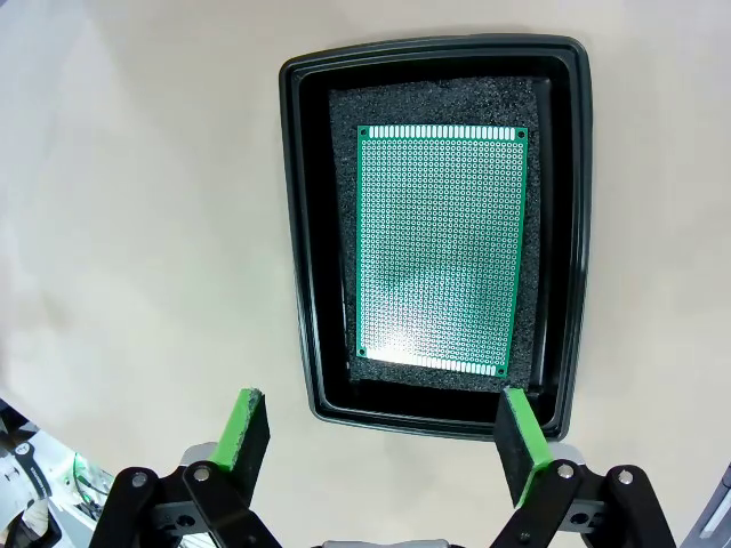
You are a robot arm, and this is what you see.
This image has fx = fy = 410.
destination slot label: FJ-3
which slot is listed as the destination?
slot FJ-3
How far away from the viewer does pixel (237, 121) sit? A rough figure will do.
It's roughly 22 centimetres from the lens.
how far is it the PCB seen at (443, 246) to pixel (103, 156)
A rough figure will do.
It's about 26 centimetres.
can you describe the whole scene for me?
a green perforated circuit board lies on dark foam inside a black tray, which sits on a pale surface. two black gripper fingers with bright green pads reach in from the bottom of the view, and some other equipment shows at the lower corners.
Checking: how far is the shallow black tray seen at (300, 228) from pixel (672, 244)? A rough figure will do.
Just about 19 centimetres.
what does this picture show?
it shows a green perforated board resting on dark foam in a black tray, with a robot gripper's open fingers at the bottom.
